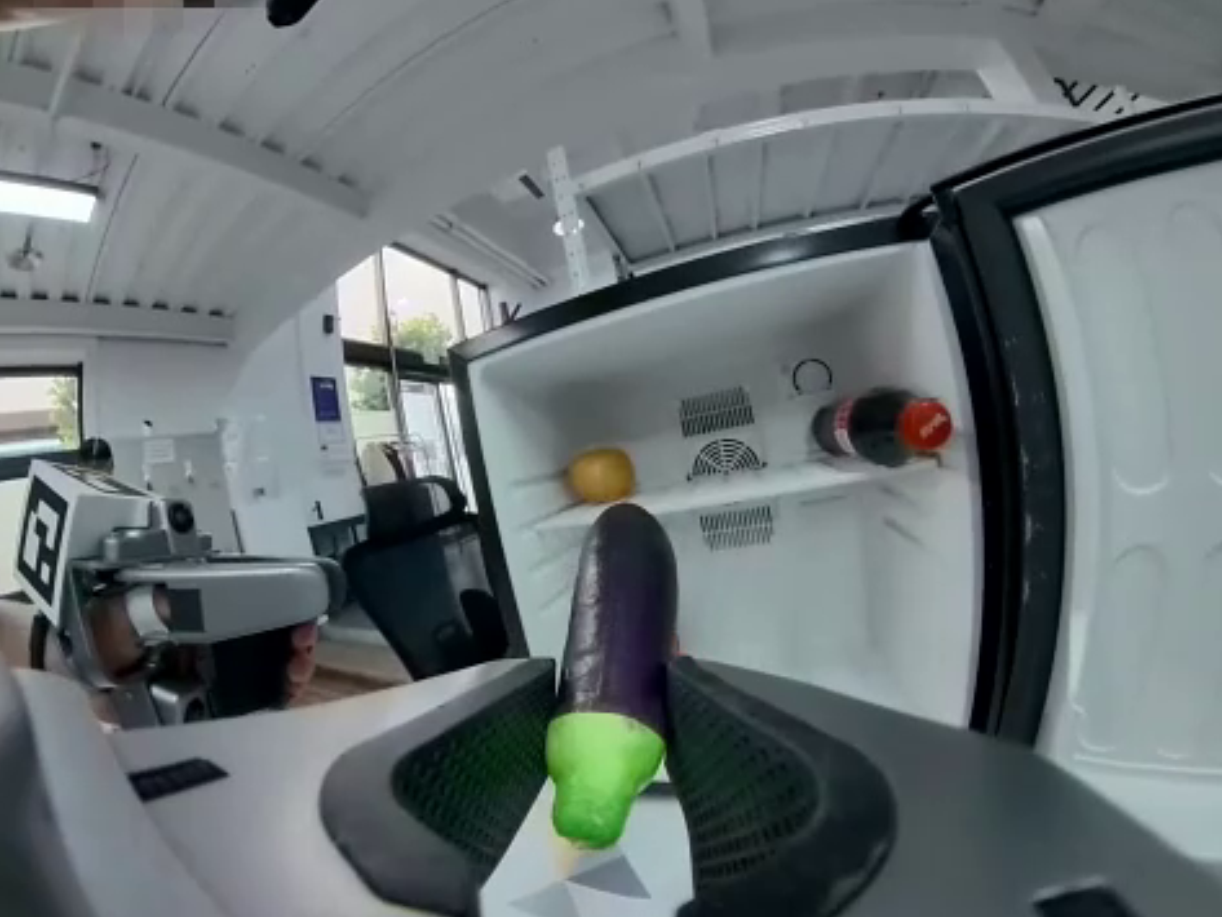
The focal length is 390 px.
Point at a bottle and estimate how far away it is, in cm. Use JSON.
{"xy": [882, 424], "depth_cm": 24.0}
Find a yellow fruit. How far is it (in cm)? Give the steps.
Pixel: (600, 473)
Endpoints: (564, 482), (633, 470)
Size in pixels = √((633 - 564)² + (482 - 470)²) = 70 px
Physical size ≈ 7.5 cm
Depth = focal length × physical size / size in pixels = 390 × 7.5 / 70 = 41.8 cm
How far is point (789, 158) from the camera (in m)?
0.877
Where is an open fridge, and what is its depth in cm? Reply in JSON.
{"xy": [817, 605], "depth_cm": 44.5}
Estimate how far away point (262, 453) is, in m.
2.513
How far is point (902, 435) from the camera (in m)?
0.211
